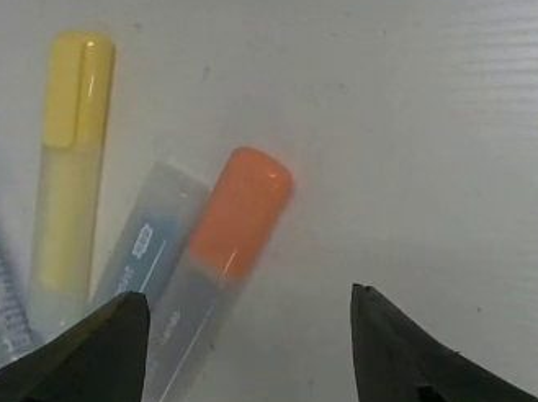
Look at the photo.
**Question:** How far away from the viewer does the stationery located at 69,174 sit, in cm? Digits only.
**Answer:** 25

**Question:** The orange-capped marker located at 237,211: nearer than 11cm to the end effector's fingertips?
**Answer:** yes

**Question:** If the gripper were to line up with the stationery located at 69,174, would it shift left or right?
**Answer:** left

